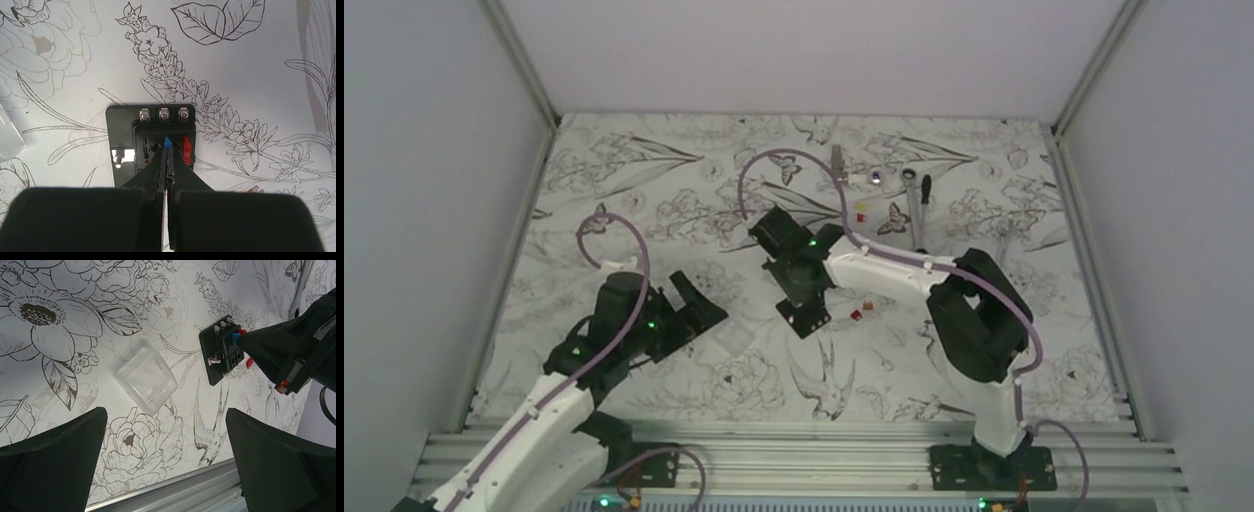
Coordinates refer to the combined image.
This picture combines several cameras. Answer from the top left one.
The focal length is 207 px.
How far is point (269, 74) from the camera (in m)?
0.164
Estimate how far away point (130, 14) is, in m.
0.135
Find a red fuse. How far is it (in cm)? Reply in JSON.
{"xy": [187, 148], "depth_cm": 15.9}
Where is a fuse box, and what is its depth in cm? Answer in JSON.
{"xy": [121, 137], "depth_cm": 16.8}
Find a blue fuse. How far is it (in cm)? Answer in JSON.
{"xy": [167, 143], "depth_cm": 15.4}
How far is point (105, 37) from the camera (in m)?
0.140
